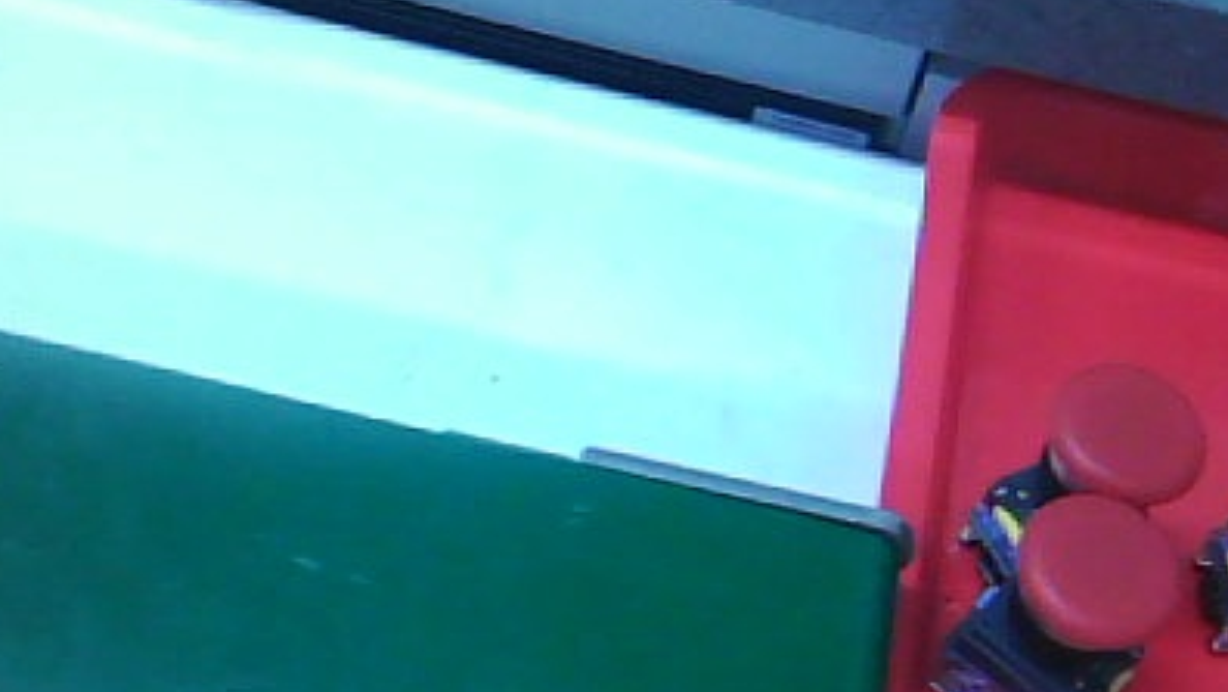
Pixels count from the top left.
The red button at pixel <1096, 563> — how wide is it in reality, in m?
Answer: 0.036
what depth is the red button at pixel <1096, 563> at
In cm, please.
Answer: 34.3
